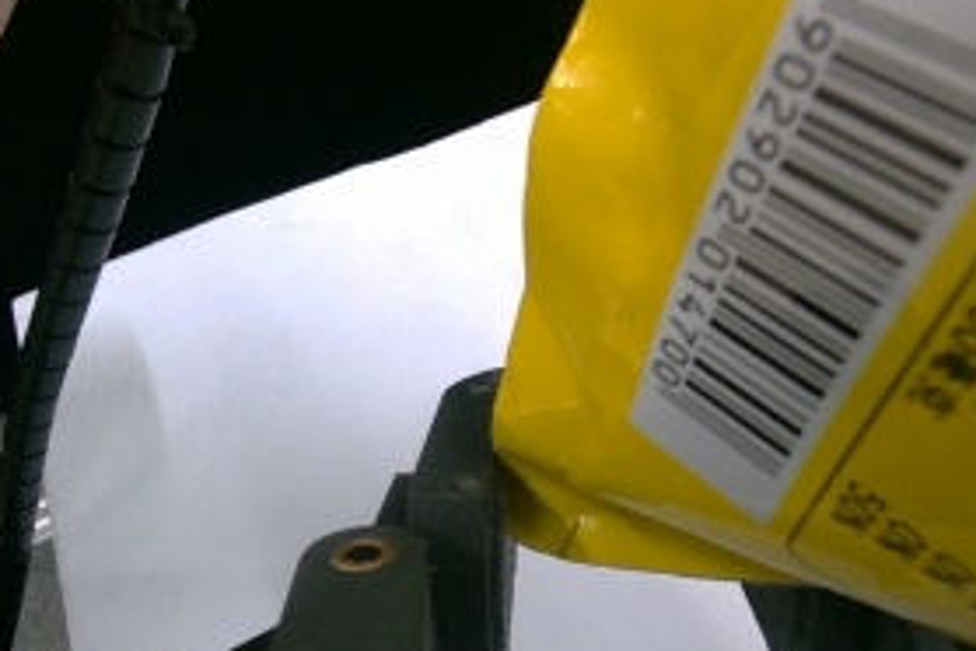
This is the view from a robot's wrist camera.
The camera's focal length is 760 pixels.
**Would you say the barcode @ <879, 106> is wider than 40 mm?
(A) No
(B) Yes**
(A) No

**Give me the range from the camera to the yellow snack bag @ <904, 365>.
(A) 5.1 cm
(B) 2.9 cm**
(A) 5.1 cm

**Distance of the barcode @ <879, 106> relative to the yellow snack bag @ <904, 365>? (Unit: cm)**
1.7 cm

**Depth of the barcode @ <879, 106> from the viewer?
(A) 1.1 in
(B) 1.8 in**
(B) 1.8 in

